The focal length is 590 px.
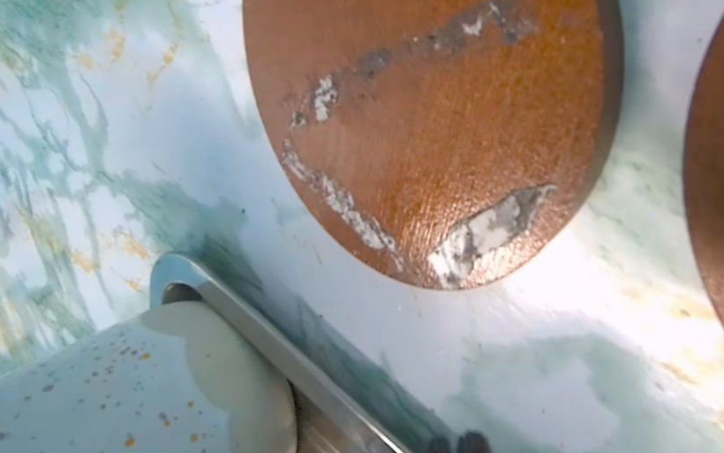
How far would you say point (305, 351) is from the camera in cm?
22.8

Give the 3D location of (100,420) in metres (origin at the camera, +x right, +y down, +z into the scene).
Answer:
(-0.075, 0.051, 0.198)

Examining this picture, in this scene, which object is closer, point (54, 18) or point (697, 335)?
point (697, 335)

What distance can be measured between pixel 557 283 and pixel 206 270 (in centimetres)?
14.2

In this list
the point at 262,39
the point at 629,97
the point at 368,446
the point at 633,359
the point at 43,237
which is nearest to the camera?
the point at 629,97

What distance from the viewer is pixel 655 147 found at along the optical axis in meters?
0.112

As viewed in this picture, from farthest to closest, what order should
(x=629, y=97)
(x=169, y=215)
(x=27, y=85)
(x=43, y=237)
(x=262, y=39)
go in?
(x=43, y=237) → (x=27, y=85) → (x=169, y=215) → (x=262, y=39) → (x=629, y=97)

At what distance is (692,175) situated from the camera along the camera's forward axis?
9.8cm

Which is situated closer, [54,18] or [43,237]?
[54,18]

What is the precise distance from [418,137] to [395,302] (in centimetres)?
5.9

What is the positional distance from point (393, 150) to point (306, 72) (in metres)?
0.033

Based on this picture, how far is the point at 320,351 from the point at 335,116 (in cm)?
9.2

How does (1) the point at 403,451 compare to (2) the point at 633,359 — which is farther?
(1) the point at 403,451

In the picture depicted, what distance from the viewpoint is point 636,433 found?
0.461 ft

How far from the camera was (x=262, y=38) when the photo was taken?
0.557 ft

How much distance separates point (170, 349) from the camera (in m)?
0.219

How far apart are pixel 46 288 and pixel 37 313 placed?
0.123 feet

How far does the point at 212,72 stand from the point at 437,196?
0.107m

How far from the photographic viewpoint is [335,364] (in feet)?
0.713

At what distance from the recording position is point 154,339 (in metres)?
0.221

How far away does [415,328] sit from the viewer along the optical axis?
0.183 m

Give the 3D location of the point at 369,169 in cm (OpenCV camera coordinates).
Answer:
(0.3, -1.5, 15.8)

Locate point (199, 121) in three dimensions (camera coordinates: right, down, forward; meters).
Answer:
(-0.058, -0.038, 0.227)
